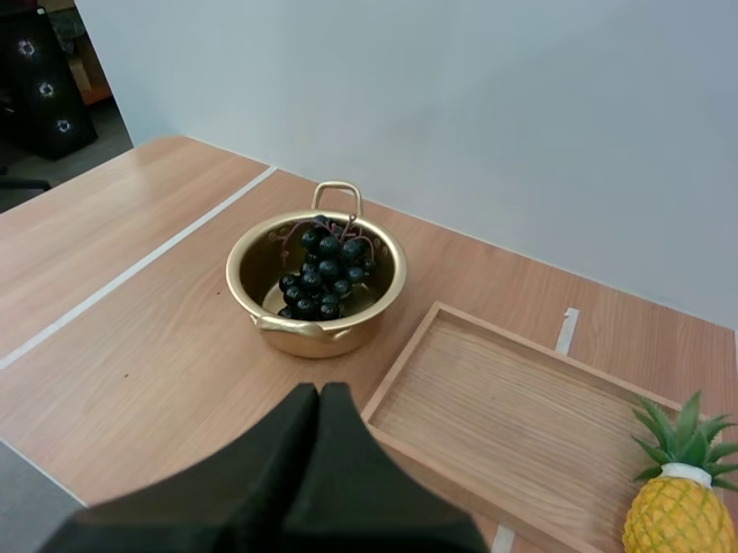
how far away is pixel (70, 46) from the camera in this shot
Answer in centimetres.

195.2 centimetres

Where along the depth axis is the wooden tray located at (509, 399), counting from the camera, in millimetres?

391 millimetres

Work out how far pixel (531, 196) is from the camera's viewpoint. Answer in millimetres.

492 millimetres

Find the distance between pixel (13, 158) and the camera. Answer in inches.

76.3 inches

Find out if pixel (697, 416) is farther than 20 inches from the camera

No

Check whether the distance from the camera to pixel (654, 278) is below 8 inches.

No

